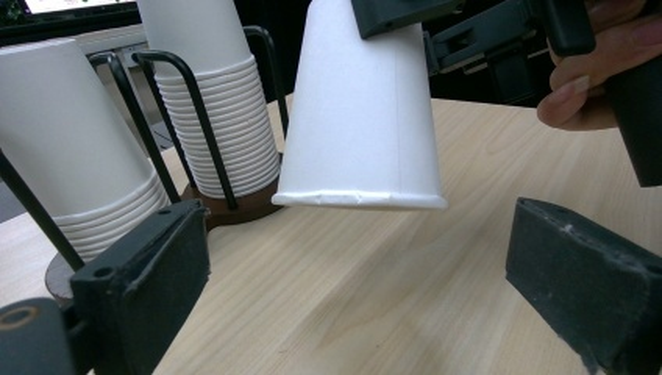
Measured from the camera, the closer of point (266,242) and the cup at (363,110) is the cup at (363,110).
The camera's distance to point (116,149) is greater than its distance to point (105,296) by 14.5 cm.
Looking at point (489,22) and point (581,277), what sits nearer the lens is point (581,277).
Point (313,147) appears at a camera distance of 13.3 cm.
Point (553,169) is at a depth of 27.5 cm.
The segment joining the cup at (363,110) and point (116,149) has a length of 15.8 cm.
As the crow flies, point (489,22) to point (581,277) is 14.9 cm.
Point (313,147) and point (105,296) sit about 8.9 cm from each other.
